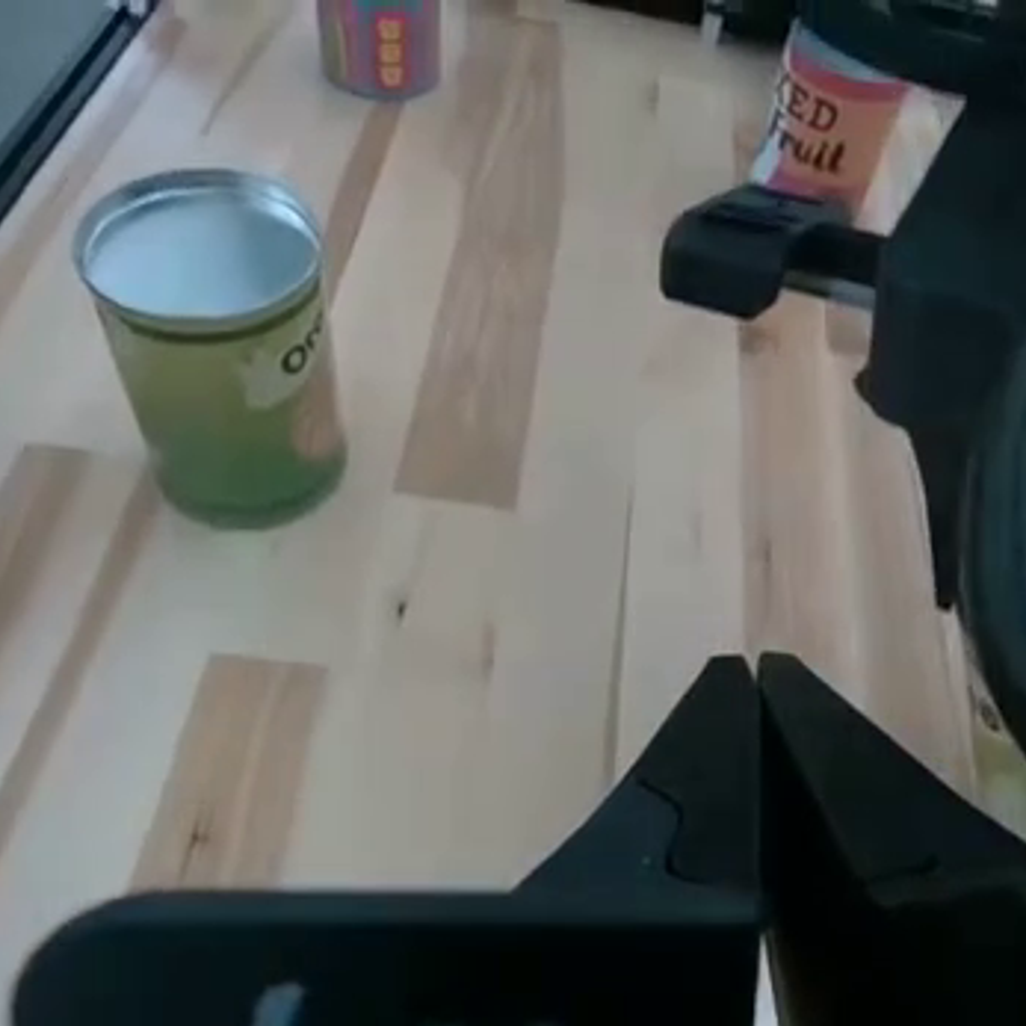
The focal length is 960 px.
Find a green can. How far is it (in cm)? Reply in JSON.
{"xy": [199, 240], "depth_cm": 27.6}
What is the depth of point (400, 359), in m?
0.394
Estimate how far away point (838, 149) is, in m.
0.457
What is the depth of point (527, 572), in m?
0.344
